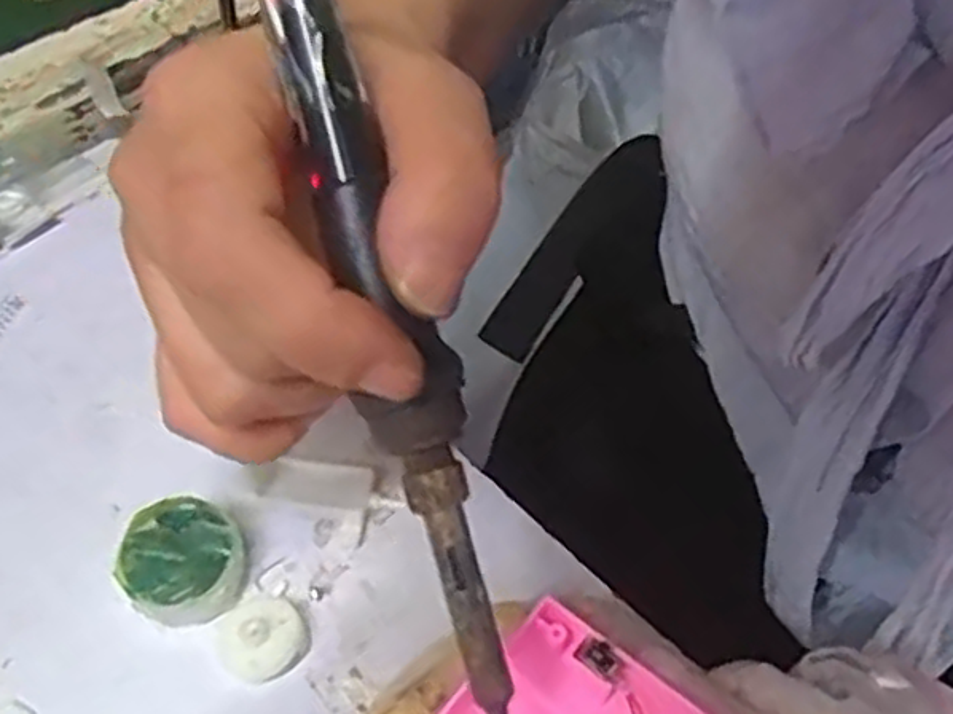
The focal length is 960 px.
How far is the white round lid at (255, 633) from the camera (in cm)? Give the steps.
Opposite edges: (222, 664), (302, 615)
Actual size ~ 2.6 cm
Apparent size = sqrt((302 - 222)**2 + (664 - 615)**2) = 94 px
Depth = focal length * actual size / apparent size = 960 * 2.6 / 94 = 26.6 cm
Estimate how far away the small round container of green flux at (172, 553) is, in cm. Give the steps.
Opposite edges: (114, 561), (247, 561)
Actual size ~ 3.7 cm
Apparent size = 247 - 114 = 133 px
Depth = focal length * actual size / apparent size = 960 * 3.7 / 133 = 26.7 cm
